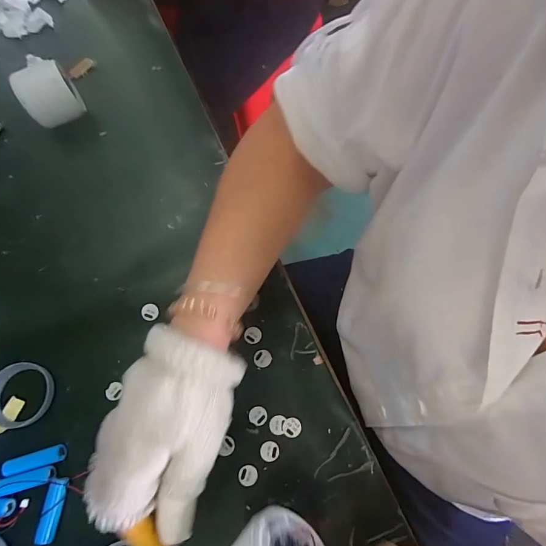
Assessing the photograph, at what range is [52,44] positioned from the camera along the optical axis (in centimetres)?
52.7

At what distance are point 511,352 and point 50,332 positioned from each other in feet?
1.314

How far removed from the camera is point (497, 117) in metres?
0.164

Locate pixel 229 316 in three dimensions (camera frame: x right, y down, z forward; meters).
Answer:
(-0.031, 0.033, 0.257)

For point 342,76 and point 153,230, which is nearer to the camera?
point 342,76

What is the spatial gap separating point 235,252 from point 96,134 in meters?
0.308

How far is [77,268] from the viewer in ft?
1.290

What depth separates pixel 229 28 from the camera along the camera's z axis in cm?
69.0

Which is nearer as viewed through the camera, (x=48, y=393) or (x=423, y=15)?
(x=423, y=15)

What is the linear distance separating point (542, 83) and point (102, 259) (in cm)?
38.9

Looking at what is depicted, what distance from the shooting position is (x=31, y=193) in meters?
0.443

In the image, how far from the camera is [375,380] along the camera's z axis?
306 mm

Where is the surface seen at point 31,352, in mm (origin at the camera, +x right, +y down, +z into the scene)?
(-238, 81, 365)

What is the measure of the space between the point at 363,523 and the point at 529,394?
195 millimetres

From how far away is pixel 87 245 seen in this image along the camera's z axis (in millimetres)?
403

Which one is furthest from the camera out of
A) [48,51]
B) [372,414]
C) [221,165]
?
[48,51]

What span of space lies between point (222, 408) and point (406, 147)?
0.201 meters

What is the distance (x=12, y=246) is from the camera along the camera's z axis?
0.419 metres

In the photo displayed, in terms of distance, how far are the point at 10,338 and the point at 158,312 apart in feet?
0.497

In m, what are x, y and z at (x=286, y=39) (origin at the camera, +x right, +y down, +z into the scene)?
(0.030, -0.449, 0.729)

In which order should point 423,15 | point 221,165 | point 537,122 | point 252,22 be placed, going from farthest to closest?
point 252,22 > point 221,165 > point 423,15 > point 537,122

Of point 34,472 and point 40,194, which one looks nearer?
point 34,472

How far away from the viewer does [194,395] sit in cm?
21.9
